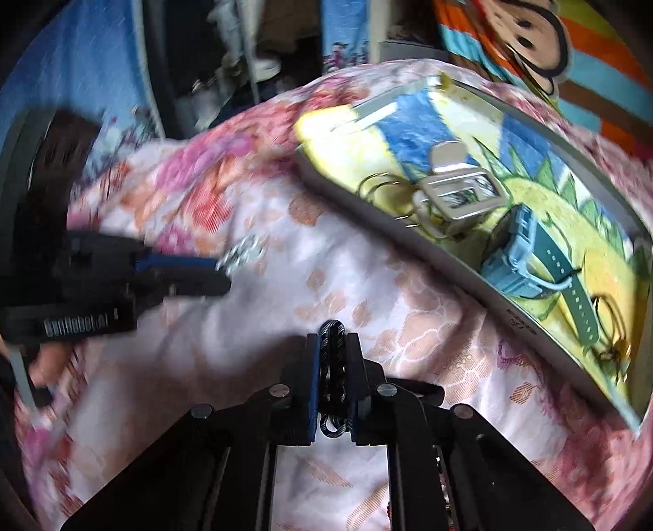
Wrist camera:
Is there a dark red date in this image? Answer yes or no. No.
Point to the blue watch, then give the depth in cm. <516, 262>, 10 centimeters
